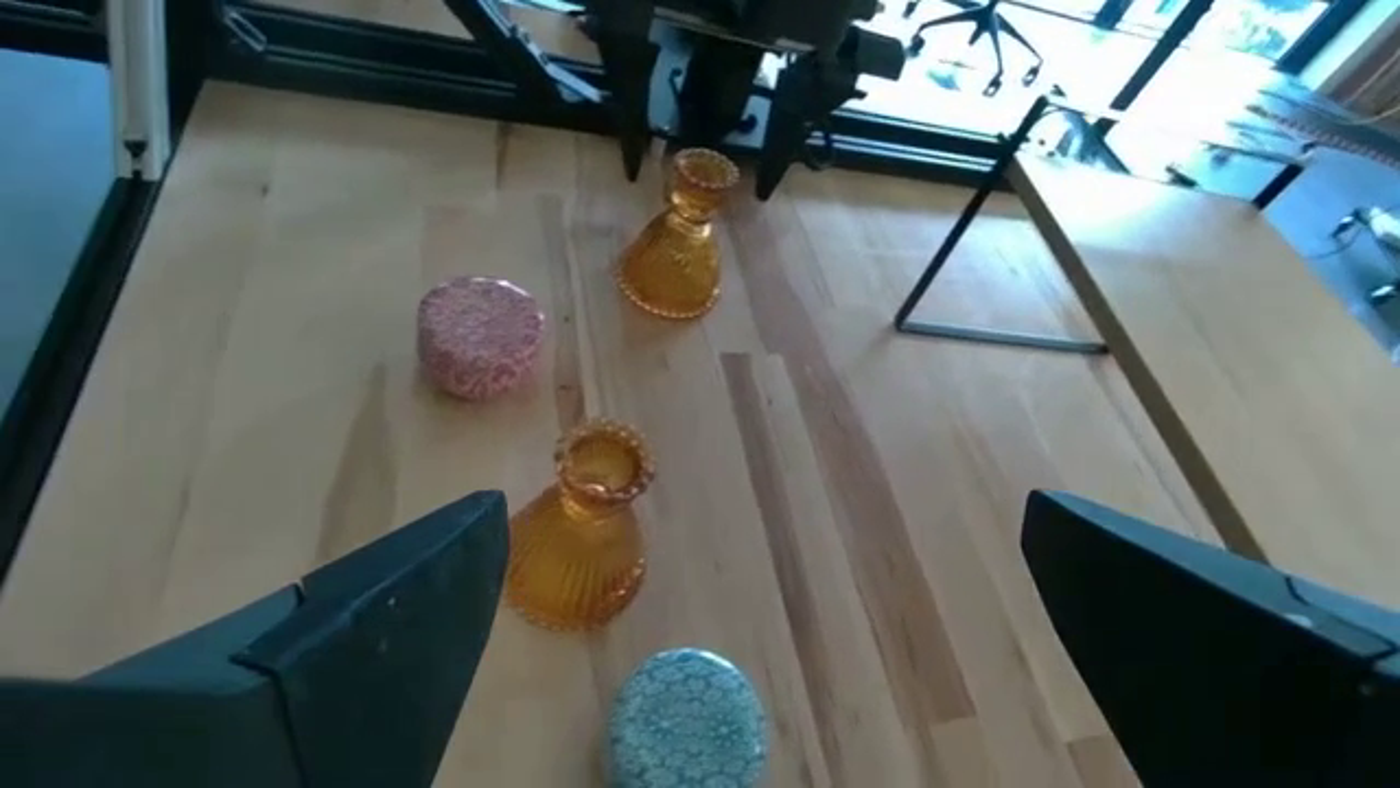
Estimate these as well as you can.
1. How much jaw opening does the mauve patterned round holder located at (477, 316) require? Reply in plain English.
In reality, the mauve patterned round holder located at (477, 316) is 5.9 cm wide.
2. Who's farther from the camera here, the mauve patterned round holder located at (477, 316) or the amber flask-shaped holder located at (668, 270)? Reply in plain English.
Comparing the mauve patterned round holder located at (477, 316) with the amber flask-shaped holder located at (668, 270), the object at greater depth is the amber flask-shaped holder.
